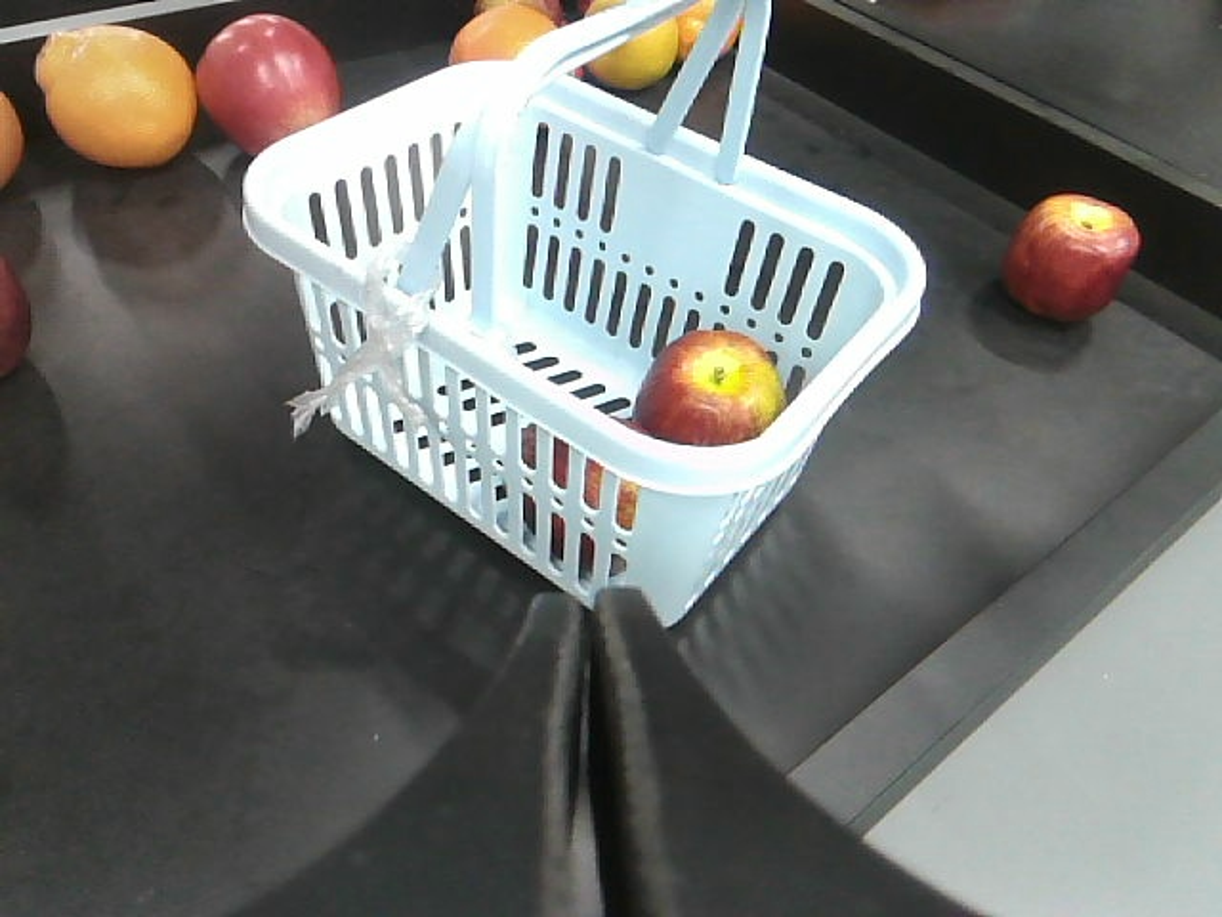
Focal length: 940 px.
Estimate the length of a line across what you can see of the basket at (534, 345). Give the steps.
Actual size ~ 25.2 cm
Edge pixels: (365, 448), (808, 181)
Size in pixels = sqrt((808 - 365)**2 + (448 - 181)**2) = 517 px
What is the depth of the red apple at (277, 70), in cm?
64.1
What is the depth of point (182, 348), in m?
0.551
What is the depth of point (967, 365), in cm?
59.4
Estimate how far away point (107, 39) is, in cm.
62.0
